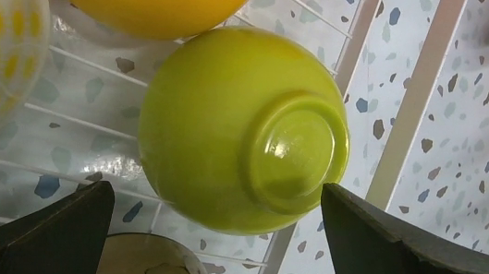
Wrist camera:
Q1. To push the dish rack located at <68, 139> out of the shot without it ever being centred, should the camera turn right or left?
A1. right

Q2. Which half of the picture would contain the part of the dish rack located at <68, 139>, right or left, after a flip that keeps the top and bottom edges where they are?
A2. right

